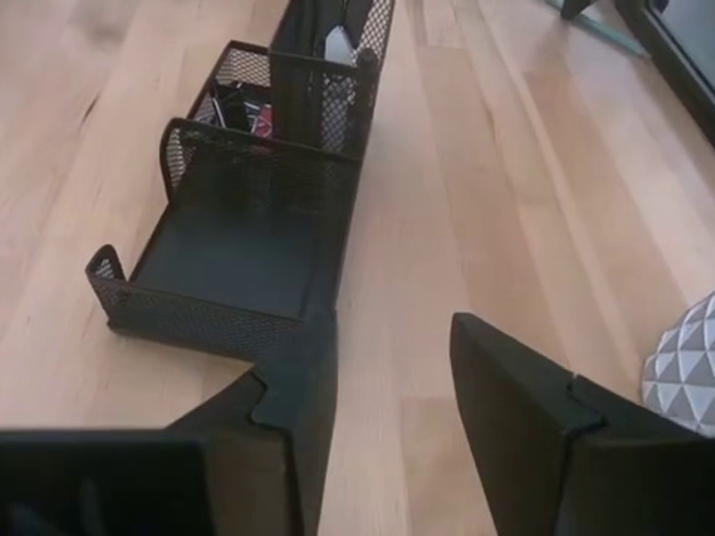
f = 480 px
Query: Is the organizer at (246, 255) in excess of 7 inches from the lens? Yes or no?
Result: Yes
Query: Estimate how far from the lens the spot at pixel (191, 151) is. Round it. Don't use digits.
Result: Eleven inches
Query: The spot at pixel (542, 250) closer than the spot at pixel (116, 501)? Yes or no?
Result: No
